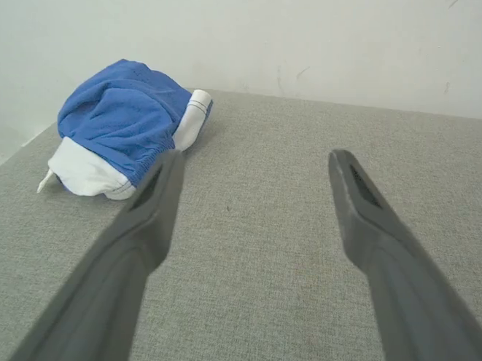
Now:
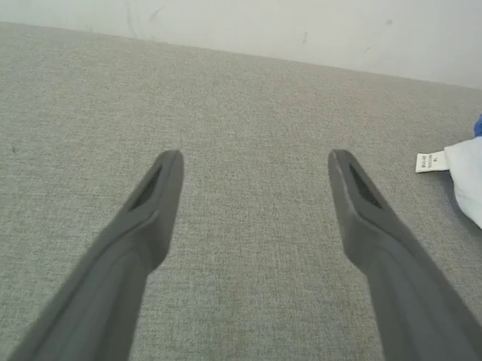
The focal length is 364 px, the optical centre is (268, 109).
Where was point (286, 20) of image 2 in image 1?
[427, 73]
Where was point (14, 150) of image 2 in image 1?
[227, 208]
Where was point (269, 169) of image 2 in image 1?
[441, 238]
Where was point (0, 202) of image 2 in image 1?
[227, 254]
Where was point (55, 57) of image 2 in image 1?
[236, 122]
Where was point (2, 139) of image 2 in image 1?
[216, 198]
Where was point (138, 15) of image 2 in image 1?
[286, 75]
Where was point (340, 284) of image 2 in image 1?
out of view
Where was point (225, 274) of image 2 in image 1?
hidden
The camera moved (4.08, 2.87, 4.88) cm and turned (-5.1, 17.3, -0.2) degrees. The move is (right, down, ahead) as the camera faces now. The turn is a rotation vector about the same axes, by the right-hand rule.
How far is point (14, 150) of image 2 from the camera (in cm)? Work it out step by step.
Match in image 1: (227, 208)
Lens distortion: small
With the camera's turn undone = (227, 208) rotated by (5.1, -17.3, 0.2) degrees = (110, 180)
Parallax in x = 110 - 14 = 96 px
Pixels from centre = 110 - 268 = -158 px
Depth = (focal length × move right - pixels from centre × move ahead) / parallax = (364 × 4.08 - (-158) × 4.88) / 96 = (1485.12 - (-771.04)) / 96 = 2256.16 / 96 = 23.5 cm
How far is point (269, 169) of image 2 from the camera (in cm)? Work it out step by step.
Match in image 1: (441, 238)
Lens distortion: small
With the camera's turn undone = (441, 238) rotated by (5.1, -17.3, 0.2) degrees = (317, 193)
Parallax in x = 317 - 269 = 48 px
Pixels from centre = 317 - 268 = 49 px
Depth = (focal length × move right - pixels from centre × move ahead) / parallax = (364 × 4.08 - 49 × 4.88) / 48 = (1485.12 - 239.12) / 48 = 1246 / 48 = 26.0 cm
